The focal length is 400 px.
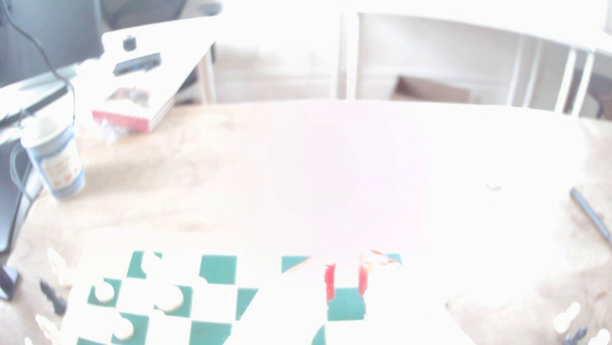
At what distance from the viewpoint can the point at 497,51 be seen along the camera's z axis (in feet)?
4.797

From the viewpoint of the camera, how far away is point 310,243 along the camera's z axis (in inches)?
14.00

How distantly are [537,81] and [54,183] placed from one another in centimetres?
188.1

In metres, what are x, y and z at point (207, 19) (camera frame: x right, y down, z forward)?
(-0.276, -0.389, 0.847)

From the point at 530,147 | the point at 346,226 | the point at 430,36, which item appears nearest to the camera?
the point at 346,226

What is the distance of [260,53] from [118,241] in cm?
126.2

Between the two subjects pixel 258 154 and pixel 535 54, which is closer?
pixel 258 154

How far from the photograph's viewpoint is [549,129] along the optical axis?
53.3 cm

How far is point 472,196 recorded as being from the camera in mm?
407

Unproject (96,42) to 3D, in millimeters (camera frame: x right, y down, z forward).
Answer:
(-382, -234, 520)

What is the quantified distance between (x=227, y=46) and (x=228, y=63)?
0.075 metres

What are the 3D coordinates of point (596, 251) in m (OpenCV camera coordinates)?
(0.317, 0.083, 0.336)

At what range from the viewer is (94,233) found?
0.347 meters

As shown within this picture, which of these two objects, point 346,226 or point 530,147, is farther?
point 530,147

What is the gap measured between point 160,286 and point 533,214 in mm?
392

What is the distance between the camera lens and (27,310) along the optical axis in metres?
0.256

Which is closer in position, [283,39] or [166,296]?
[166,296]

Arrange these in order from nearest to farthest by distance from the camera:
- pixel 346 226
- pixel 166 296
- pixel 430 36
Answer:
pixel 166 296 < pixel 346 226 < pixel 430 36

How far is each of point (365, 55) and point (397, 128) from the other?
953 mm

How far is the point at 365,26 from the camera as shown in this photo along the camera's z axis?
1.303 m

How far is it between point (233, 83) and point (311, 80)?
0.322m

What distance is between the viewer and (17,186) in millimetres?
387

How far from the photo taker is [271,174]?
0.429 metres
